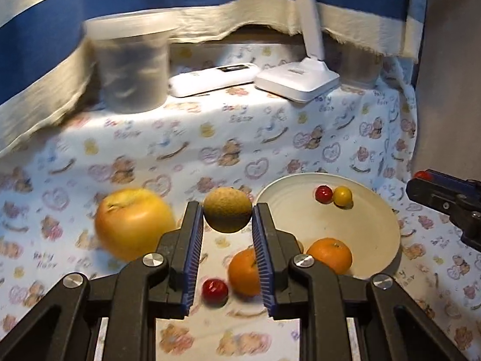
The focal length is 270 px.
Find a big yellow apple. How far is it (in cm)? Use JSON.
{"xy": [130, 222], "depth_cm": 23.9}
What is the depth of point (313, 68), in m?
0.380
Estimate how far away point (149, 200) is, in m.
0.268
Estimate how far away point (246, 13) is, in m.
0.370
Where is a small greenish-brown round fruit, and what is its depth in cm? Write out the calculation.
Position in the image: (226, 206)
Opposite edges: (227, 187), (227, 233)
Apparent span = 233 - 187 = 46 px
Real span: about 2.2 cm
Depth = focal length * real span / apparent span = 270 * 2.2 / 46 = 12.9 cm
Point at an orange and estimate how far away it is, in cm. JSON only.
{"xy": [329, 251], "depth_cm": 23.4}
